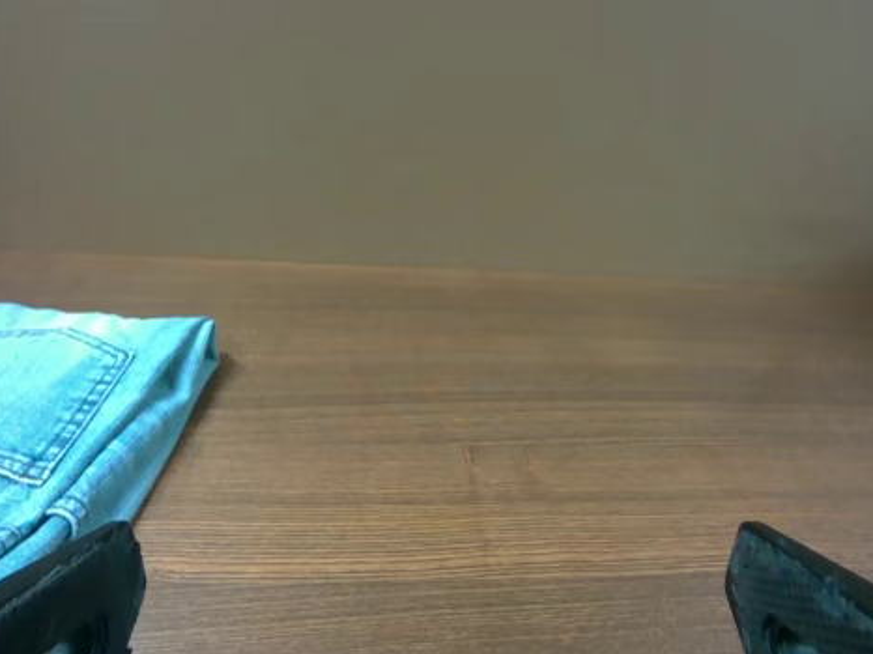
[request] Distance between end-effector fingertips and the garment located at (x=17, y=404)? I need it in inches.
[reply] 12.9 inches
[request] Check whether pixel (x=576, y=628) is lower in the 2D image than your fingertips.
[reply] yes
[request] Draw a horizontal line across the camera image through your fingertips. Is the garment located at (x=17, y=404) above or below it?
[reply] above
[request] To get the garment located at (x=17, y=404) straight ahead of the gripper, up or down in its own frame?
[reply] down
